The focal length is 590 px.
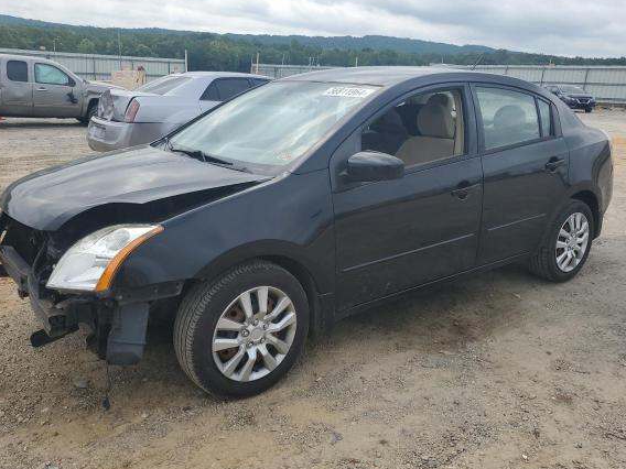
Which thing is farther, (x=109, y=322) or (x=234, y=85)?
(x=234, y=85)

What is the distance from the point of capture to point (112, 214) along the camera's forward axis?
2.92 meters

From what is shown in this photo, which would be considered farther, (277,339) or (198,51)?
(198,51)

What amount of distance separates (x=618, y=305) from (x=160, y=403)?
136 inches

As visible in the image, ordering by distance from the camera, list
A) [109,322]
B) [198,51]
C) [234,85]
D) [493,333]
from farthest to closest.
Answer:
[198,51] > [234,85] > [493,333] > [109,322]

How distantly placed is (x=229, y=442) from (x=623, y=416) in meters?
1.99

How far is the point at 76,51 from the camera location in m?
46.2

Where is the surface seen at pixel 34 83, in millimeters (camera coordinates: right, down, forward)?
(-6760, -3682, 14227)

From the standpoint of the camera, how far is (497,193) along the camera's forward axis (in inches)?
157

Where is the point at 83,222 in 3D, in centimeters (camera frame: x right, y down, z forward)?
(-114, -6, 291)

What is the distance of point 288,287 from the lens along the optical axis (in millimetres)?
3044

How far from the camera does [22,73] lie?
46.1 ft

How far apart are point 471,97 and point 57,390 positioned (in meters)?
3.07

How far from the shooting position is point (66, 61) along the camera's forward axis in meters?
31.5

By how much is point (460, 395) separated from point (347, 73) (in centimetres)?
227

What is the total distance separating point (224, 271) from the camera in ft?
9.34

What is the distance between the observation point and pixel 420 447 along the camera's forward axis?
2.73m

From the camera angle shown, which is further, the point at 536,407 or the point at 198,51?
the point at 198,51

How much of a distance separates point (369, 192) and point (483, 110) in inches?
47.7

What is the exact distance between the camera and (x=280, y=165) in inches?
127

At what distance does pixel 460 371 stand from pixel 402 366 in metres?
0.33

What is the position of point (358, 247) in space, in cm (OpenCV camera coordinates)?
(26, 7, 332)

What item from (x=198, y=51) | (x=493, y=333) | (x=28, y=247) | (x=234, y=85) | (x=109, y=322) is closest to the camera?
(x=109, y=322)
